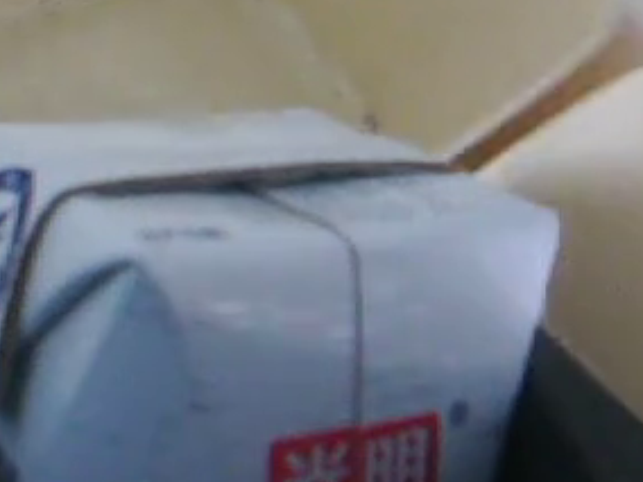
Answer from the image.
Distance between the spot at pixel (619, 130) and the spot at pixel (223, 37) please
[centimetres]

It comes to 18.3 centimetres.

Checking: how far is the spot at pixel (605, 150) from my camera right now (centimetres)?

Roughly 38.3 centimetres from the viewpoint.

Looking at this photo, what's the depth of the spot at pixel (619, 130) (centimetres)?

37.4 centimetres from the camera.

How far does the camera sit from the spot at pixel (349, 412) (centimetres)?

Approximately 8.7 centimetres.

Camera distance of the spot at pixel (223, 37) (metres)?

Approximately 0.479 metres.

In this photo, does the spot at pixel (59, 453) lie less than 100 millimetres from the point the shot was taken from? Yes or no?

Yes.

